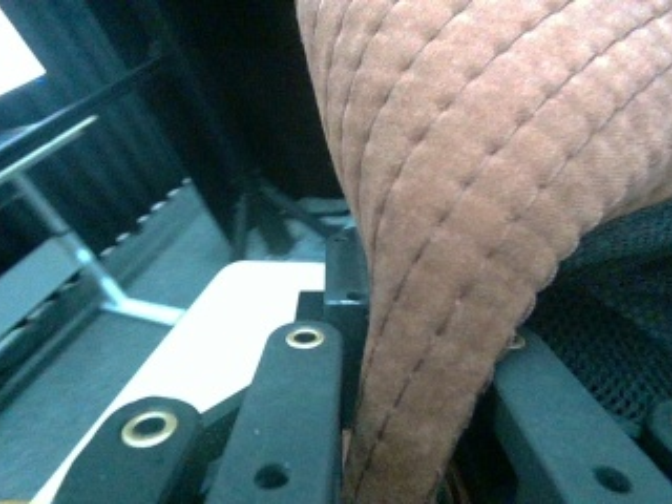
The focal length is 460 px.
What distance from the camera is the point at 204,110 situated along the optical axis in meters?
1.403

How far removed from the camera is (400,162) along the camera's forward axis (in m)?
0.067

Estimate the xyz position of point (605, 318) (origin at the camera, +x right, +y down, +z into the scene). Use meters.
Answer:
(0.056, 0.014, 0.094)

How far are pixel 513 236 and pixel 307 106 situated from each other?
1.493 m

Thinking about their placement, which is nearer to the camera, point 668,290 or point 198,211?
point 668,290

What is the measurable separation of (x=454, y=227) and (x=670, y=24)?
1.64 inches

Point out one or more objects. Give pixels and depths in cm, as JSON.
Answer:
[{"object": "stitched brim", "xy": [437, 276], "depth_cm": 6.4}]

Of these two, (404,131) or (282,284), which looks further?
(282,284)

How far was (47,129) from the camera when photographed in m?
1.095

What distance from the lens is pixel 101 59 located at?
2.218m

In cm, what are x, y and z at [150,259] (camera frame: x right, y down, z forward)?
(-86.3, 3.4, 211.3)

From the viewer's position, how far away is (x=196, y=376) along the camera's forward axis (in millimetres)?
510

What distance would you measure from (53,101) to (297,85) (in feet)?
4.242

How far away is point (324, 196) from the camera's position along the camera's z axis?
1.715m

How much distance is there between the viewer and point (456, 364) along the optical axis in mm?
65

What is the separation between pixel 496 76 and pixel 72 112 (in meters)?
1.313

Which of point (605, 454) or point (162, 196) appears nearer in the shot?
point (605, 454)

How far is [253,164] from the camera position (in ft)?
5.151
